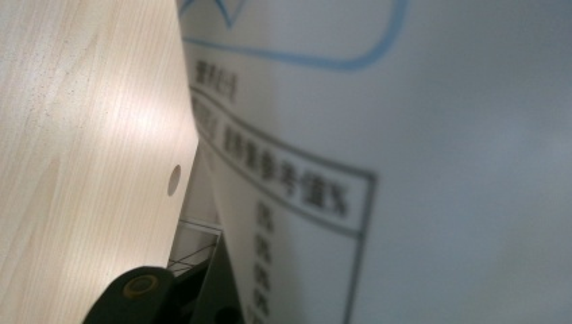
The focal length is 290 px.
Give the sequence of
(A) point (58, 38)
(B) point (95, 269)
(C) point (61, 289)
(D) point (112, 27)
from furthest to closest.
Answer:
(B) point (95, 269) → (C) point (61, 289) → (D) point (112, 27) → (A) point (58, 38)

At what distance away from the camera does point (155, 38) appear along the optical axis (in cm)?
28.7

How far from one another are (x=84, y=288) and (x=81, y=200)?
11.5 cm

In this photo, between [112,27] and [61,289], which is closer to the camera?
[112,27]

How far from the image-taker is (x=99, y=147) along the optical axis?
9.72 inches

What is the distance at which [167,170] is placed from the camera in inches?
17.88

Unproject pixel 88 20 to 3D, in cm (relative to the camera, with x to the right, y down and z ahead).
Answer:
(-12.9, -9.3, 19.1)

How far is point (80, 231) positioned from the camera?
25.6 cm

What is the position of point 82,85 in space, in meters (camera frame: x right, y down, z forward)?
(-0.142, -0.054, 0.204)

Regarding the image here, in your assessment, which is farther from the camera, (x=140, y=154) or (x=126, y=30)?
(x=140, y=154)

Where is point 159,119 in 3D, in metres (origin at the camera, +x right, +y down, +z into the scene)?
(-0.155, -0.052, 0.361)

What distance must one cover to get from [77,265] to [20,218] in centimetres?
10.7

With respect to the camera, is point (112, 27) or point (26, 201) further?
point (112, 27)

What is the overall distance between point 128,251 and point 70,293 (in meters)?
0.118

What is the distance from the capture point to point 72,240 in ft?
0.812

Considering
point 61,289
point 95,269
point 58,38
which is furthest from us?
point 95,269

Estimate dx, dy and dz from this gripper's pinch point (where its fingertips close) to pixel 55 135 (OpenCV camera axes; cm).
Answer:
(-16.0, -2.4, 8.0)

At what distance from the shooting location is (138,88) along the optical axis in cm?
28.3

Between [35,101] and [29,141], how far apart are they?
24mm

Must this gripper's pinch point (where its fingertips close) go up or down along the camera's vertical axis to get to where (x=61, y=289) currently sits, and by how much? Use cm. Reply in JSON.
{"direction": "down", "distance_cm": 10.5}

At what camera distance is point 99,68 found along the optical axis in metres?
0.216

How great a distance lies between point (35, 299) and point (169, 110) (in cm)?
23.9

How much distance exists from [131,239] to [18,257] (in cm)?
20.2

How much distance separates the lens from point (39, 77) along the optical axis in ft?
0.545

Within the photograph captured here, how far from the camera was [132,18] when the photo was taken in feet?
0.786

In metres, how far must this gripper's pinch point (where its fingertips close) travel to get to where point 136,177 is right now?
0.295
